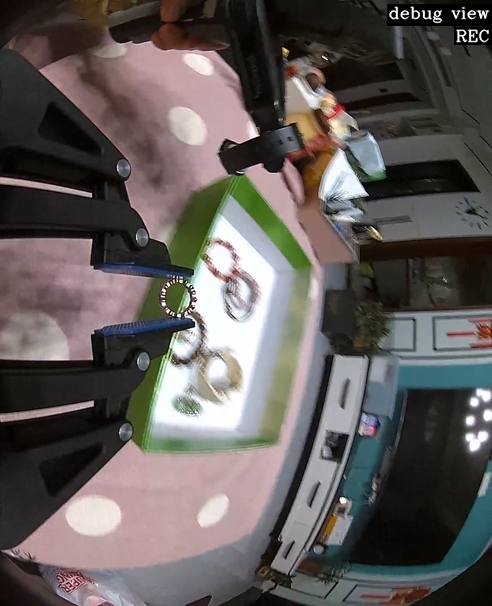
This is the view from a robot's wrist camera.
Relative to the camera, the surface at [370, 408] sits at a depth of 141 cm.
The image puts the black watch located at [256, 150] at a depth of 14 cm.
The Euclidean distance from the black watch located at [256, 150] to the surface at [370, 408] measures 181 cm.
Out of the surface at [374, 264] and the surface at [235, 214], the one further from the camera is the surface at [374, 264].
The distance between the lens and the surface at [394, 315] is 186 cm.
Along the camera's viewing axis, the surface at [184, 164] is 25 cm out.
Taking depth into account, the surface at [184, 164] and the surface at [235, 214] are 10 cm apart.
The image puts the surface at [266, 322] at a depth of 37 cm.
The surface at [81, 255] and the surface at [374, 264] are 335 cm apart.
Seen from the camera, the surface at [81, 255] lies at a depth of 16 cm.
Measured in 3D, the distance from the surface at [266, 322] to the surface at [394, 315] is 202 cm.
